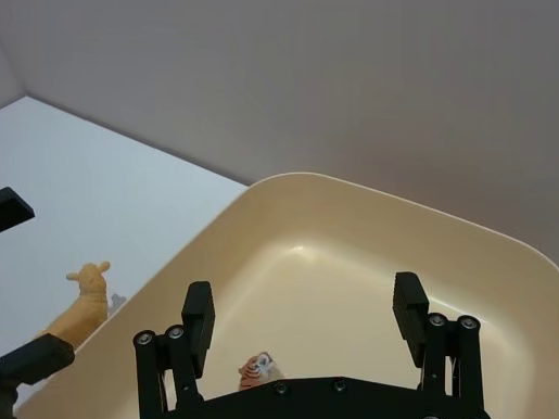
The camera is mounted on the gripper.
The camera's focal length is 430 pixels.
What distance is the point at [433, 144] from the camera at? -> That's 12 inches.
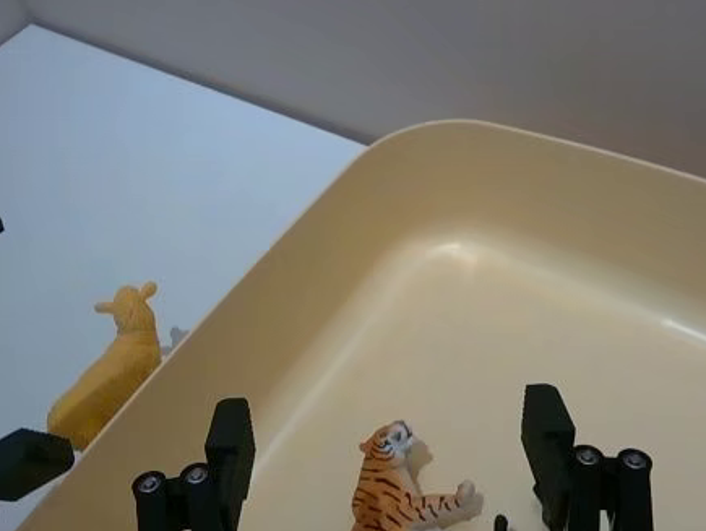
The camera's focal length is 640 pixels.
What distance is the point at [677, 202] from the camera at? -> That's 10 inches.
